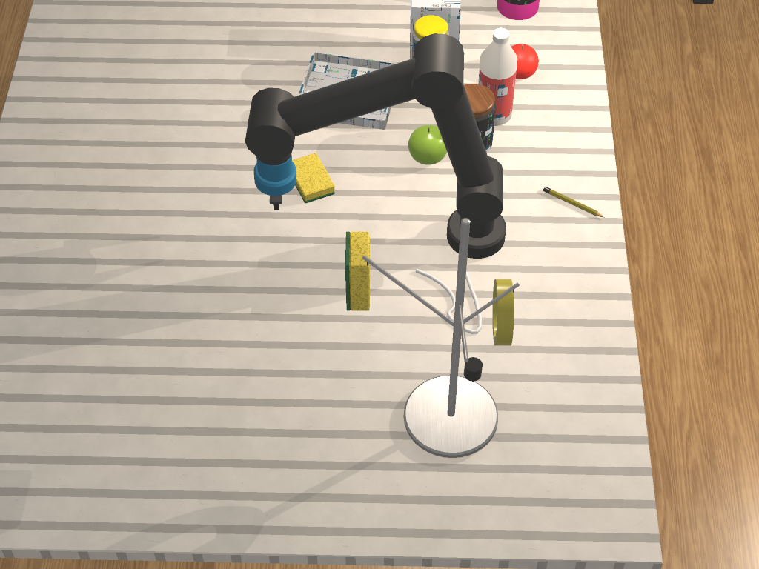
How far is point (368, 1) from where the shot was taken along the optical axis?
9.284ft

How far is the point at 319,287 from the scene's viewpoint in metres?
2.358

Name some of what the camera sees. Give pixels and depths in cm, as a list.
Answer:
- cap (473, 369): 180.8 cm

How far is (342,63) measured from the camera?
2704mm

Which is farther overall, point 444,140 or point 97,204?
point 97,204

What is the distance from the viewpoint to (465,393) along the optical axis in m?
2.202

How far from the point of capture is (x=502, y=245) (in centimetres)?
241.0

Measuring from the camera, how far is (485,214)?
2311 mm

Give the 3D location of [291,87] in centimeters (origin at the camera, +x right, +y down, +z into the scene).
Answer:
(-17.5, -39.1, 266.9)

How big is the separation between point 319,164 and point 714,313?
3.759 ft

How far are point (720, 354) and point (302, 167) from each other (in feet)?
3.794

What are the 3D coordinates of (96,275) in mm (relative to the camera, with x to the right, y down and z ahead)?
(-500, -16, 2375)

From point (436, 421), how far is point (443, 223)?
43.5 centimetres

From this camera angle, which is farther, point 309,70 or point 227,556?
point 309,70

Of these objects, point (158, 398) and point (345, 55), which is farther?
point (345, 55)

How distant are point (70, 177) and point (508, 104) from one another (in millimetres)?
841

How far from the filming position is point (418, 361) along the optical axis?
7.413ft

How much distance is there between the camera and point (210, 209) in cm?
247.0
